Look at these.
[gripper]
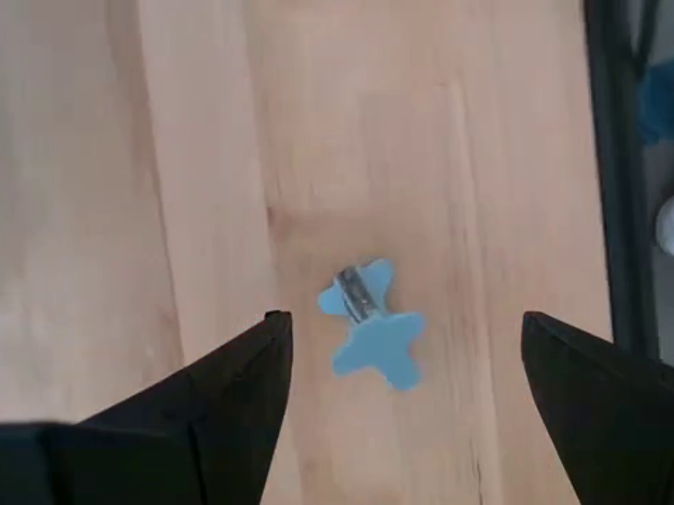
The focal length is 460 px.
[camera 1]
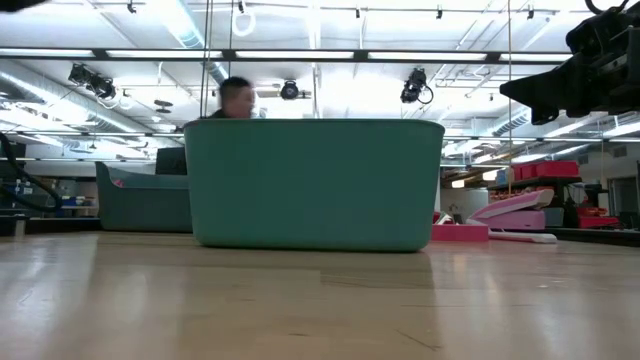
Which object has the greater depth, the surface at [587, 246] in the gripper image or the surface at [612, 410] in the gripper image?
The surface at [587, 246] in the gripper image, it's more distant.

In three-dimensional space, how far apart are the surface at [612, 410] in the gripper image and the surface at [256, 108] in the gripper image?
I get 184 millimetres.

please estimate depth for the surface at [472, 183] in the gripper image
It's roughly 205 millimetres from the lens.

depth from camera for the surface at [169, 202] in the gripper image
Roughly 211 millimetres from the viewpoint.

